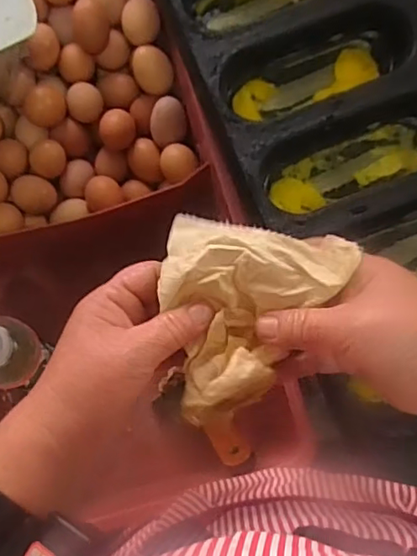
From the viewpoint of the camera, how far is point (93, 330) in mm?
297

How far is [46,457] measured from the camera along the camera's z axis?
28.1 cm

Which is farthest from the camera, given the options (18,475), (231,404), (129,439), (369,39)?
(129,439)

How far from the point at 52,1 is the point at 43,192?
0.202m

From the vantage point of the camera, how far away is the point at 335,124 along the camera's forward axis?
55.0 centimetres

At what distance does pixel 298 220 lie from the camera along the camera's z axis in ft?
1.691

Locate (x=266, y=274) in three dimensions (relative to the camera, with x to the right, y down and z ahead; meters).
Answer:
(0.031, 0.000, 0.312)

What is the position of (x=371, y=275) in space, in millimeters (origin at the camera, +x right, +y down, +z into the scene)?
(86, 1, 306)

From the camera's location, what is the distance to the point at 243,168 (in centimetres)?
53.3

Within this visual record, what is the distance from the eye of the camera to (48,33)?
0.643 metres

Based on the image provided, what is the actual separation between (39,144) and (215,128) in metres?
0.211

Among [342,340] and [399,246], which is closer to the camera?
[342,340]

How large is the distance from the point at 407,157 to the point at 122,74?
33.3 centimetres

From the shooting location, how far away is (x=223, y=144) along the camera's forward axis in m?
0.558

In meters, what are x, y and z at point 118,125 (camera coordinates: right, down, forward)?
(-0.104, -0.166, 0.654)

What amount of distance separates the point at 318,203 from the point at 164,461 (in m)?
0.357

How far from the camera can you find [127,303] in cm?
31.8

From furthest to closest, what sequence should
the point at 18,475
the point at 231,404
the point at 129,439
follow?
the point at 129,439 → the point at 231,404 → the point at 18,475

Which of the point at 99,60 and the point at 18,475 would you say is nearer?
the point at 18,475

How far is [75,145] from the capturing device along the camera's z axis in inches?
26.51

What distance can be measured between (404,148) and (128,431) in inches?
16.99

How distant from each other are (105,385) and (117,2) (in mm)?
519

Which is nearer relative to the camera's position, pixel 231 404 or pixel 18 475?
pixel 18 475
